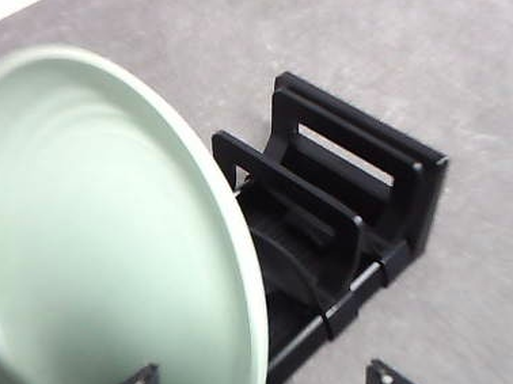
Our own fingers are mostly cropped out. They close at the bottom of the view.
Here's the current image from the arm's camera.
Does reaching the pale green plate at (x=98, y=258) mean moving the hand left or right?

Left, no doubt.

Does the TCP fall short of the pale green plate after 5.5 centimeters along its heading?

yes

